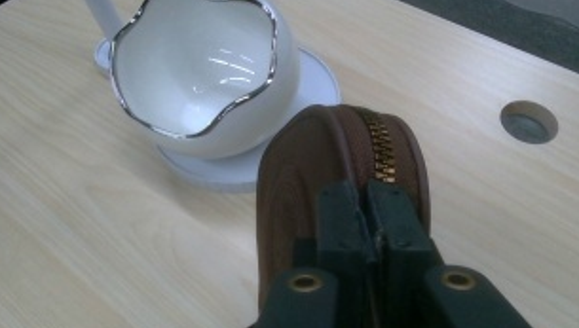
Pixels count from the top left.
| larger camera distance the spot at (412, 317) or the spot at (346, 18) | The spot at (346, 18). |
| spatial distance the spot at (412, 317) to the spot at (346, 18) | 423 mm. |
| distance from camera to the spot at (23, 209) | 343 mm. |
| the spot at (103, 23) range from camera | 392 mm. |
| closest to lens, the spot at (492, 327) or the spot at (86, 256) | The spot at (492, 327). |
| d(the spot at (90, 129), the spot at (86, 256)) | 127 mm. |
